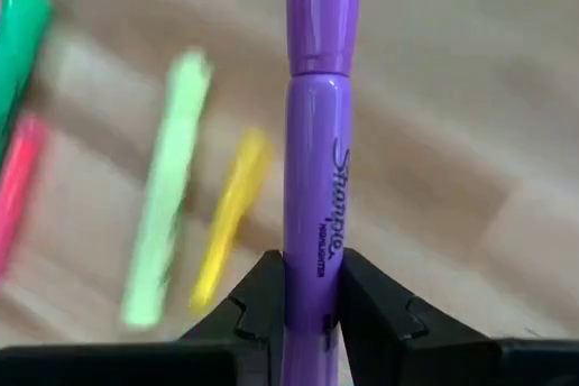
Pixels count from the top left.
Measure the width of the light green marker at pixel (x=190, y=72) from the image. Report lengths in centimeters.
1.6 centimetres.
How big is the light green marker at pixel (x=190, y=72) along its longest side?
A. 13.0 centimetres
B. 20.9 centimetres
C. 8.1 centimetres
A
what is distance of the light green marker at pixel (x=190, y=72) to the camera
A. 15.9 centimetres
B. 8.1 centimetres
A
